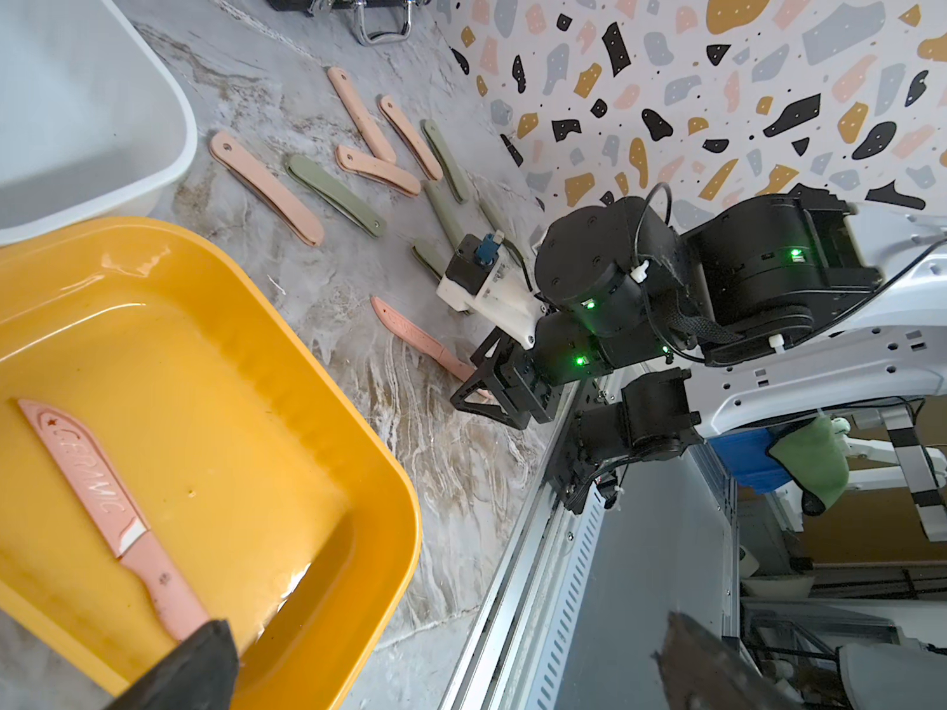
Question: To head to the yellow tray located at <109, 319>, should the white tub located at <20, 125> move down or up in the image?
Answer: Down

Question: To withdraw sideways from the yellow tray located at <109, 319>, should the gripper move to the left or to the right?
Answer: Right

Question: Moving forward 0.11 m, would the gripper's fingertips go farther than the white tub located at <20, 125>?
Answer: Nope

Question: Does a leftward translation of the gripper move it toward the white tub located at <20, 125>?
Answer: Yep

